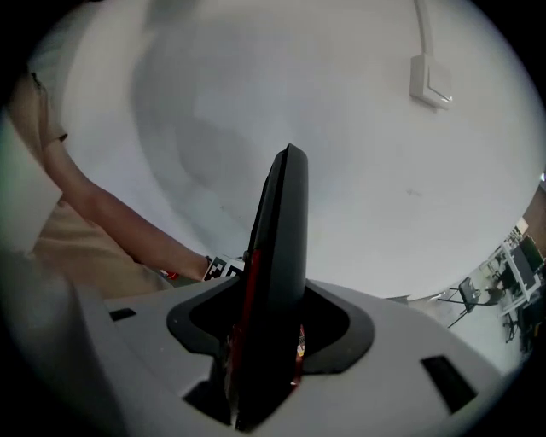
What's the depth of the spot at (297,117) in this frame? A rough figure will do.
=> 22 cm, roughly.
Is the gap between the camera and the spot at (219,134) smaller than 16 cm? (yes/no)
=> no
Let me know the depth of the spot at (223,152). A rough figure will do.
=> Roughly 30 cm.
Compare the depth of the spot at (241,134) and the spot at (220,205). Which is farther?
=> The spot at (220,205) is the farther one.
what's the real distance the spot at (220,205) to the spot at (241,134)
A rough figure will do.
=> Somewhere around 25 cm.
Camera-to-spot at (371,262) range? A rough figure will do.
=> It's about 46 cm away.
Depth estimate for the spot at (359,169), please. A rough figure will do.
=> The camera is 25 cm from the spot at (359,169).
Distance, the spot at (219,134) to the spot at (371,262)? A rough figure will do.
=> About 71 cm, straight-line.
